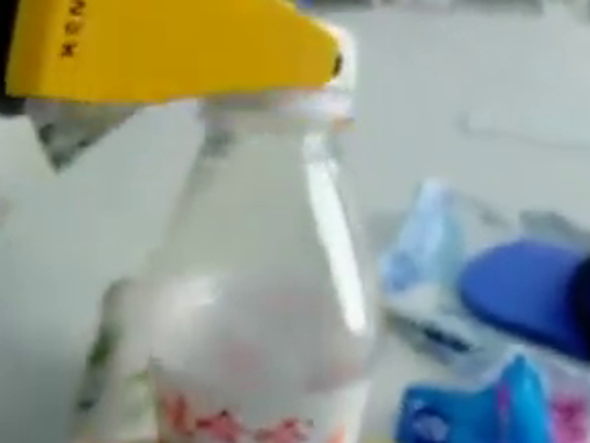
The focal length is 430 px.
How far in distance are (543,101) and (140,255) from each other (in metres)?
0.44

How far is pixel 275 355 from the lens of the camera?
77mm

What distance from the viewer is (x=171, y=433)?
0.08m

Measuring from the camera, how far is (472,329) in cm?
20.5

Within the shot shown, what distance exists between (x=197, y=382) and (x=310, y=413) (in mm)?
22

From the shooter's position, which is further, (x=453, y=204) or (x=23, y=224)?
(x=23, y=224)

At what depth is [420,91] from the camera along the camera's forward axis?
474mm

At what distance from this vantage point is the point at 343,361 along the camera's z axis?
0.08 metres

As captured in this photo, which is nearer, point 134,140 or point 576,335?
point 576,335

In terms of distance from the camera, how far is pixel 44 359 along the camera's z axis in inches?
9.54

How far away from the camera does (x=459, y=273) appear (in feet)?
0.77

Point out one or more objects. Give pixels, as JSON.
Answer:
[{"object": "clear plastic bottle", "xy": [257, 370]}]

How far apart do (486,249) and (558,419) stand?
0.12 m

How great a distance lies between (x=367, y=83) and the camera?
51.7 cm

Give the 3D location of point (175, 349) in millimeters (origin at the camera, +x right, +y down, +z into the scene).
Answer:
(-23, 24, 79)

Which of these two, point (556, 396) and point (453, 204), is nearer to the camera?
point (556, 396)

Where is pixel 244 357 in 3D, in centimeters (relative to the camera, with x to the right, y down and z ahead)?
(-0.9, 2.5, 7.6)

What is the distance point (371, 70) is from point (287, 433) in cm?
54.8
